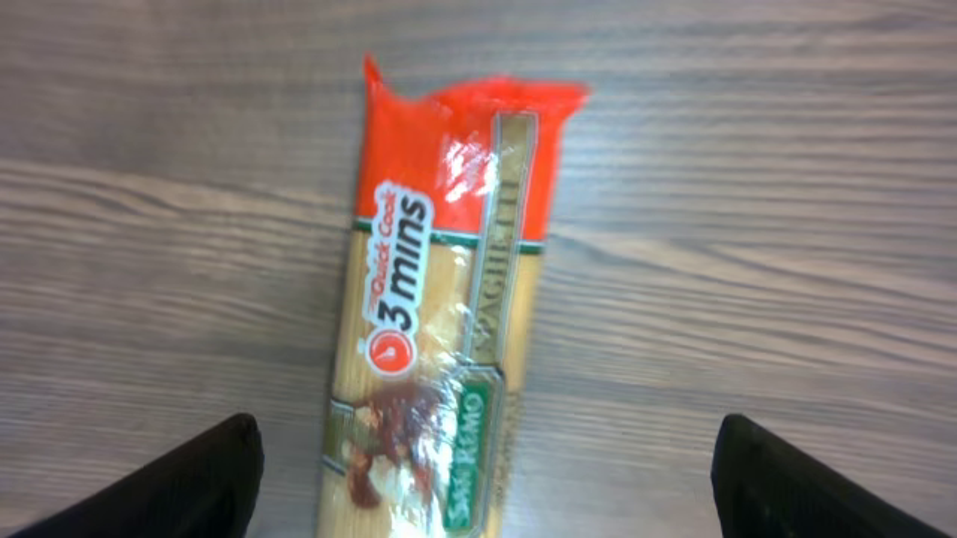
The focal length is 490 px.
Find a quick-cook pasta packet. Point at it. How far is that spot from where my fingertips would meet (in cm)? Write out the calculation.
Where the fingertips would meet: at (475, 442), depth: about 9.5 cm
Quick-cook pasta packet: at (459, 157), depth: about 18.3 cm
Forward = object depth - fingertip depth = 18.3 - 9.5 = 8.8 cm
Right of the fingertips: about -0.7 cm
Down from the fingertips: about -7.6 cm
Total distance = sqrt(forward^2 + right^2 + down^2) = sqrt(8.8^2 + (-0.7)^2 + (-7.6)^2) = 11.6 cm
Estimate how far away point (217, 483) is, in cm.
8.1
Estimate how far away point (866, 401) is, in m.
0.246
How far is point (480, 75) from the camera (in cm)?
22.0
